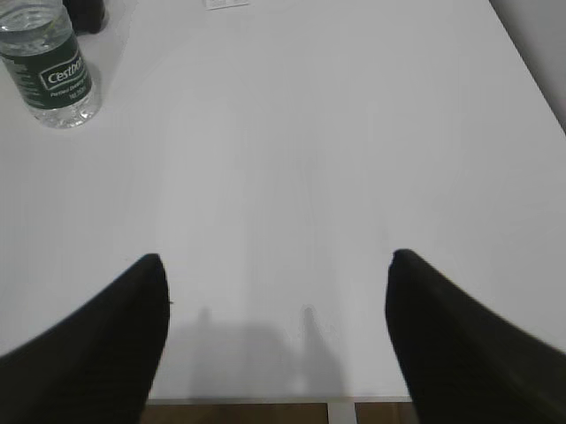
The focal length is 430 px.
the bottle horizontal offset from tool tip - Left 16.9 centimetres.
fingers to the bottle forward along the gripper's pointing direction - 23.7 centimetres.
